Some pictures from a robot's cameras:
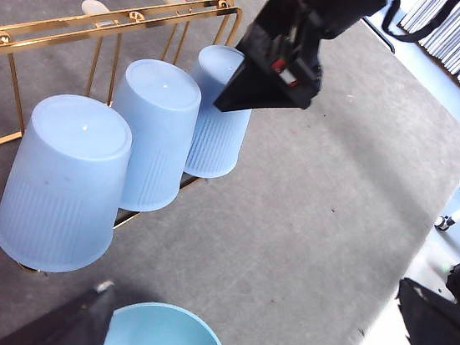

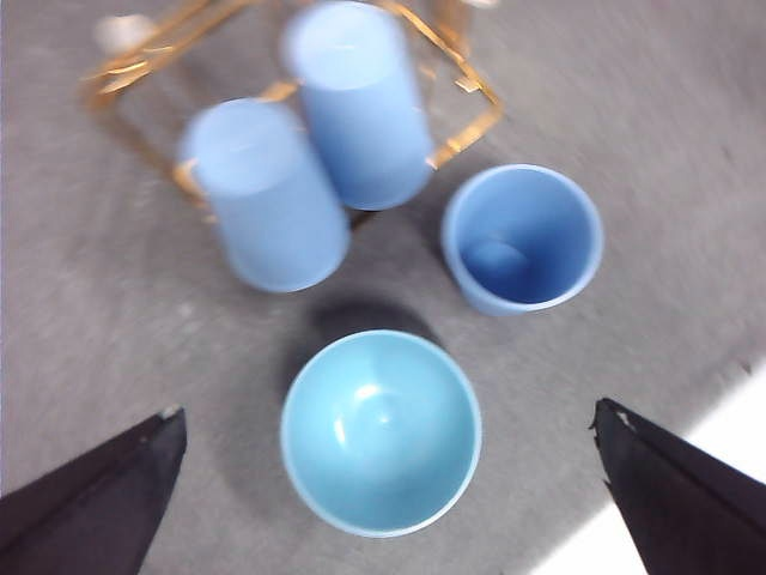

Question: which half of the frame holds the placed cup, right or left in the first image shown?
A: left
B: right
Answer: A

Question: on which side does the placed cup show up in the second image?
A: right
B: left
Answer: A

